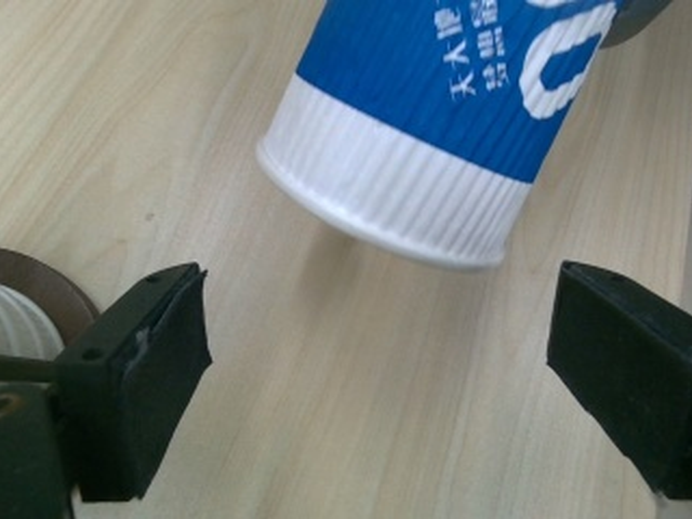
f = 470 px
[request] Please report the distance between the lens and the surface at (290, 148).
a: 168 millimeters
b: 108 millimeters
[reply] b
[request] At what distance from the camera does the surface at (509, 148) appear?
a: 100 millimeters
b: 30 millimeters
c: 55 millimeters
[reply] a
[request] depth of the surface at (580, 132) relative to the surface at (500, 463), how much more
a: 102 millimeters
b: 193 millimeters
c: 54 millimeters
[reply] c
